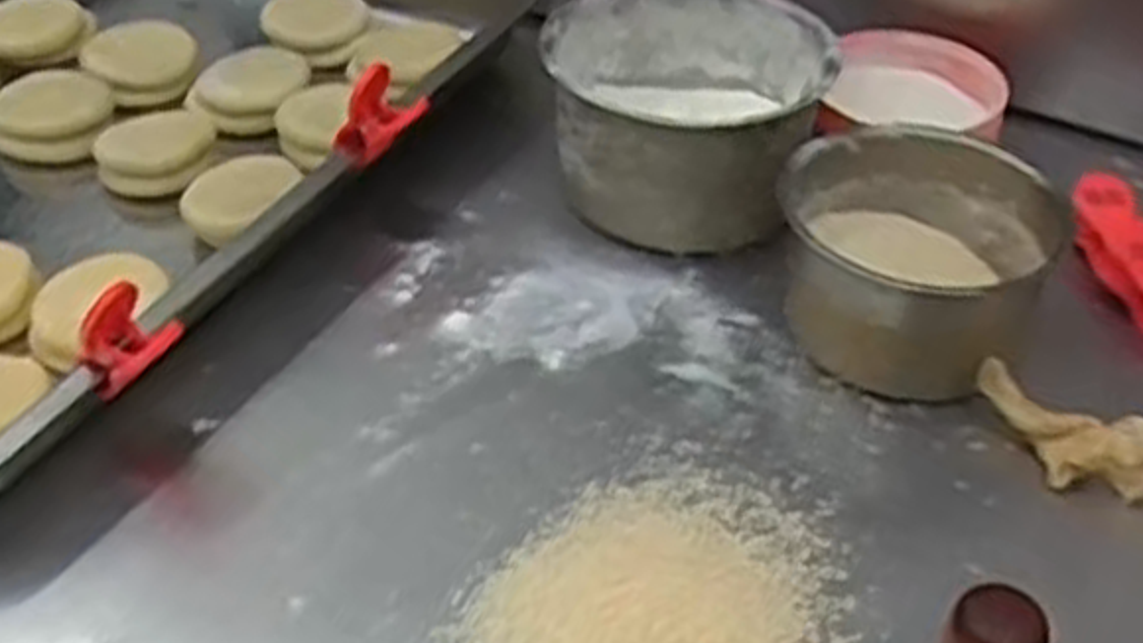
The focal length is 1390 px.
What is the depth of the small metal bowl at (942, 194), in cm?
66.4
